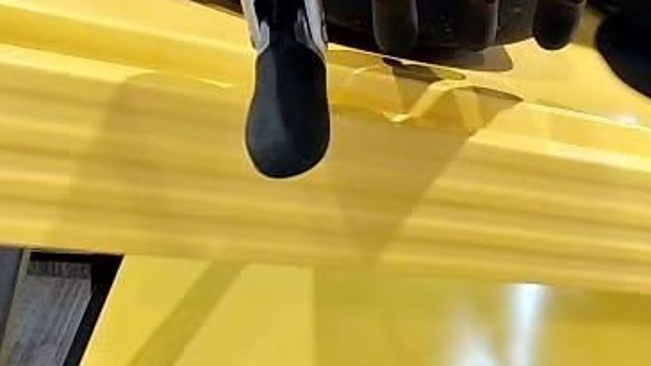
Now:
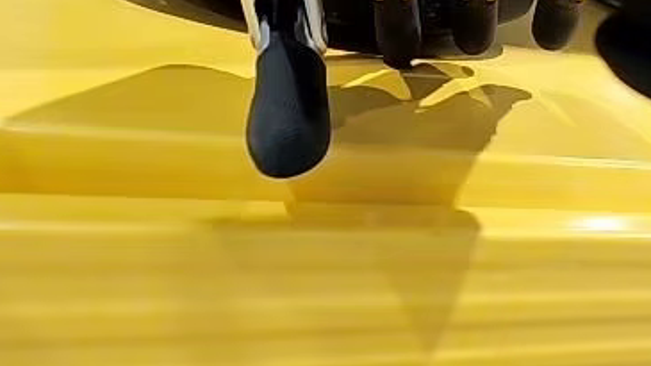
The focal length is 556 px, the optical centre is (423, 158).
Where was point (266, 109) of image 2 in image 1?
on the gripper
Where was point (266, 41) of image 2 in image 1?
on the gripper
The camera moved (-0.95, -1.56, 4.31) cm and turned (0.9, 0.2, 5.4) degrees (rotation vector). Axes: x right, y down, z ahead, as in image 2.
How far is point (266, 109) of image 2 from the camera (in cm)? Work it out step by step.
Same point in image 1: it moves with the camera, so can't triangulate
Depth by eye: about 9.4 cm
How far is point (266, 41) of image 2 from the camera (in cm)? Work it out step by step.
Same point in image 1: it moves with the camera, so can't triangulate
Depth by eye: about 11.1 cm
